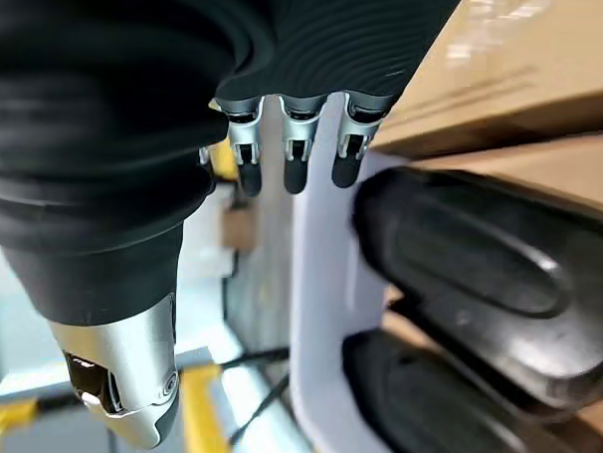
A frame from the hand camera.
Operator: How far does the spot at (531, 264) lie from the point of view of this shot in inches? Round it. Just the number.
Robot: 9
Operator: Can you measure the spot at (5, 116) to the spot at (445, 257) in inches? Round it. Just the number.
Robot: 13
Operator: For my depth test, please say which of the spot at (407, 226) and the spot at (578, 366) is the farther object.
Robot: spot at (407, 226)
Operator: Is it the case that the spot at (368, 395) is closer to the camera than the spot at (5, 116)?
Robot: no
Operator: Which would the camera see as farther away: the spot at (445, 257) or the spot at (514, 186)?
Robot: spot at (445, 257)
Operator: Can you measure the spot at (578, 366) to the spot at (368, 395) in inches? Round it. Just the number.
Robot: 9
